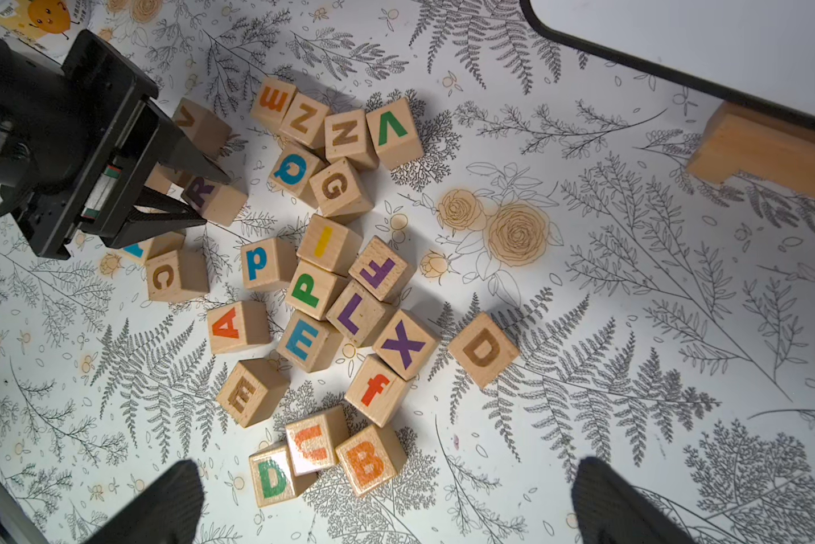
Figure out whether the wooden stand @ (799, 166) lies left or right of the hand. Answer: My answer: right.
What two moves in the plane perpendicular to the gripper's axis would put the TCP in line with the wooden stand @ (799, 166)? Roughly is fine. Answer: Move the gripper 18 centimeters to the right and 5 centimeters up.
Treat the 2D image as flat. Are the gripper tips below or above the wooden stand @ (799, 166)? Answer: The gripper tips appear below the wooden stand @ (799, 166) in the 2D image.
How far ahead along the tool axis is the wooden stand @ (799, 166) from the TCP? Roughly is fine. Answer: The wooden stand @ (799, 166): 11 centimeters.
